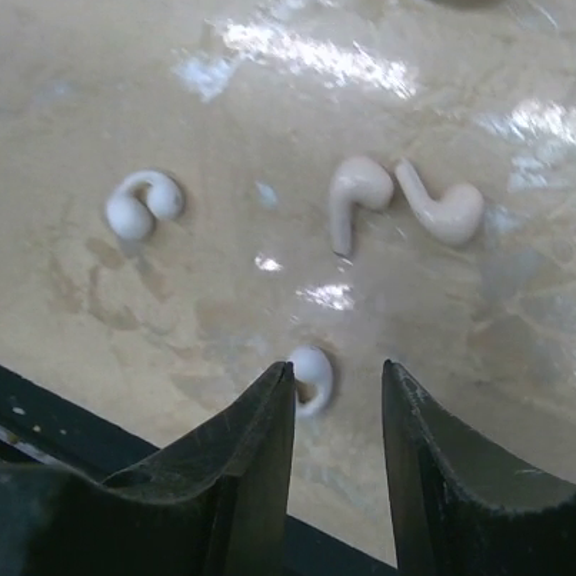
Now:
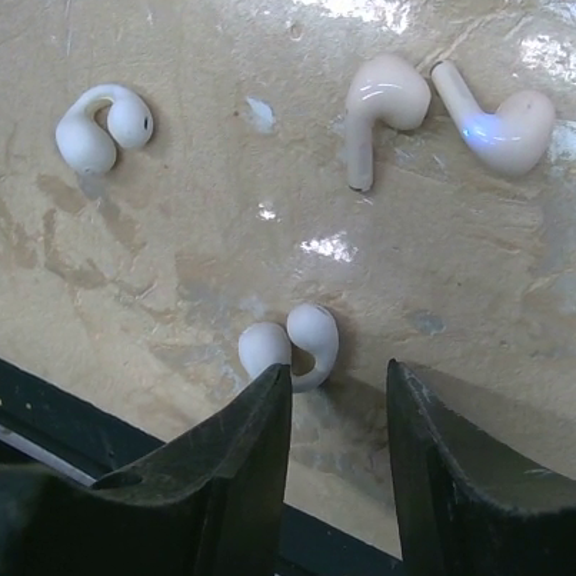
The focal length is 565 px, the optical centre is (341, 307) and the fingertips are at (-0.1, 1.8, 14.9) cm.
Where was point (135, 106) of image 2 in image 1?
[168, 187]
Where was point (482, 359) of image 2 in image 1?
[438, 387]
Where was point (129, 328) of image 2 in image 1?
[155, 362]
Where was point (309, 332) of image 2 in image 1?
[302, 365]
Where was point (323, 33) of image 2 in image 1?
[315, 137]
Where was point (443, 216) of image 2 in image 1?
[406, 274]
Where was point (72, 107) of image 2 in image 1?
[119, 187]
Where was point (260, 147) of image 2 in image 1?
[266, 220]
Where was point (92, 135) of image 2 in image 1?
[133, 208]
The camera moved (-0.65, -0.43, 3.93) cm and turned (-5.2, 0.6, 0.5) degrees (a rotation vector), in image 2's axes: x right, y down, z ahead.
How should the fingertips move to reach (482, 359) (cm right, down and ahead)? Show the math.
Same point in image 1: (438, 387)
Lens distortion: small
With the camera's turn undone = (438, 387) rotated by (5.2, -0.6, -0.5) degrees = (432, 334)
Disparity in x = 432 − 482 = -50 px
Pixels from centre = 432 − 341 = 91 px
Depth = (focal length × move right − pixels from centre × move ahead) / disparity = (565 × (-0.65) − 91 × 3.93) / (-50) = (-367.25 − 357.63) / (-50) = -724.88 / (-50) = 14.5 cm
Right of the camera = (x − centre x) × depth / focal length = (482 − 341) × 14.5 / 565 = 3.6 cm
Down from the camera = (y − centre y) × depth / focal length = (359 − 307) × 14.5 / 565 = 1.3 cm
Offset = (right, down, depth) − fingertips = (3.6, 1.3, 14.5) − (-0.1, 1.8, 14.9) = (3.7, -0.5, -0.4) cm
If I closed now, would that point be between the fingertips? maybe
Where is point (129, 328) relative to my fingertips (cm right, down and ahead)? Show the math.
Same point in image 1: (155, 362)
Lens distortion: small
With the camera's turn undone = (155, 362) rotated by (5.2, -0.6, -0.5) degrees = (150, 312)
Disparity in x = 150 − 129 = 21 px
Pixels from centre = 150 − 341 = -191 px
Depth = (focal length × move right − pixels from centre × move ahead) / disparity = (565 × (-0.65) − (-191) × 3.93) / 21 = (-367.25 − (-750.63)) / 21 = 383.38 / 21 = 18.3 cm
Right of the camera = (x − centre x) × depth / focal length = (129 − 341) × 18.3 / 565 = -6.9 cm
Down from the camera = (y − centre y) × depth / focal length = (328 − 307) × 18.3 / 565 = 0.7 cm
Offset = (right, down, depth) − fingertips = (-6.9, 0.7, 18.3) − (-0.1, 1.8, 14.9) = (-6.8, -1.1, 3.4) cm
If I closed now, would that point be between the fingertips? no
